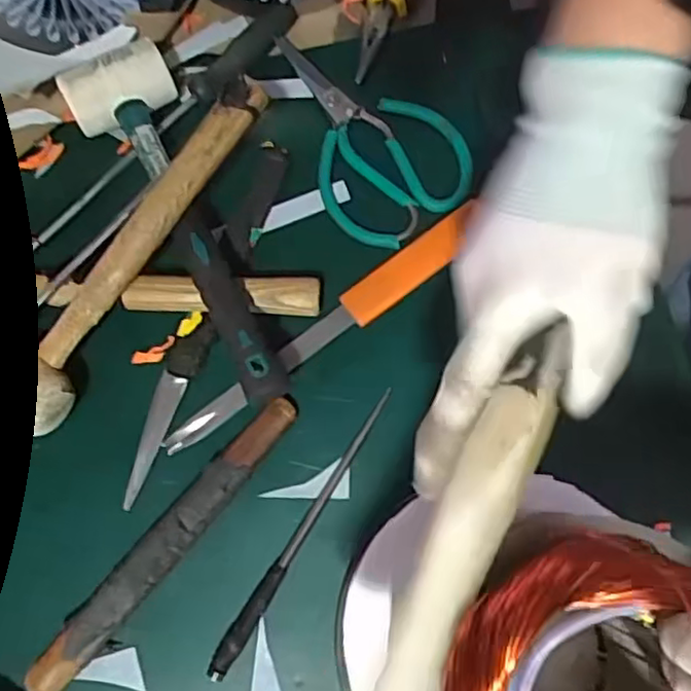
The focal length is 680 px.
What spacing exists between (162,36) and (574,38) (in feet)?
1.230

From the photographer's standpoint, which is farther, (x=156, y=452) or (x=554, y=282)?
(x=156, y=452)

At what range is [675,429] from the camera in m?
0.461

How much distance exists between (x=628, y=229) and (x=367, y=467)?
24.6 centimetres

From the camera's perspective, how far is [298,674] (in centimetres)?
42.7

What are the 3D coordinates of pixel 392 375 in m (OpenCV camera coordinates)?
(0.032, 0.021, 0.463)

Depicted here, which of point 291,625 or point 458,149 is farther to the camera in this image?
point 458,149

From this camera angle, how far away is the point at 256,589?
425 millimetres

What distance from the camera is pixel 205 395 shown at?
0.454 meters

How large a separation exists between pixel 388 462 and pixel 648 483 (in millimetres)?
176

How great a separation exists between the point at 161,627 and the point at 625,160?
1.233ft

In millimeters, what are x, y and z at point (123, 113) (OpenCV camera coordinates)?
(-160, -167, 487)

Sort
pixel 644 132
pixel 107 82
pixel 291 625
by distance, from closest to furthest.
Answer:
1. pixel 644 132
2. pixel 291 625
3. pixel 107 82

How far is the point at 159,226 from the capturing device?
1.428ft

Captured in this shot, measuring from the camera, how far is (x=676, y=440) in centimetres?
46.0

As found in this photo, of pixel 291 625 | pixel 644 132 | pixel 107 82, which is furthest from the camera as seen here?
pixel 107 82

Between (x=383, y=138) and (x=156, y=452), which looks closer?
(x=156, y=452)

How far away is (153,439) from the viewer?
45.3 cm

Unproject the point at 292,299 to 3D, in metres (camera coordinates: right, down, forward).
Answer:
(-0.035, -0.031, 0.451)

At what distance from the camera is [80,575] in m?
0.439

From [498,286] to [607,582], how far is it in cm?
12.1

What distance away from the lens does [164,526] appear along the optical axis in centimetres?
42.5

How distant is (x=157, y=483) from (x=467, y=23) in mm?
425
